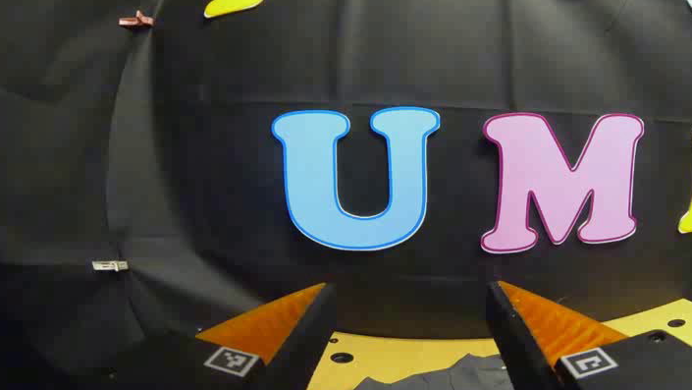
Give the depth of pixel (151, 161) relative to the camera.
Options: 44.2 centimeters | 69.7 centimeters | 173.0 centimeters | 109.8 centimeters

69.7 centimeters

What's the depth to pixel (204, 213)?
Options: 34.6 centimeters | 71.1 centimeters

71.1 centimeters

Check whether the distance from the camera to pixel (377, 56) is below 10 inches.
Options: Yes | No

No

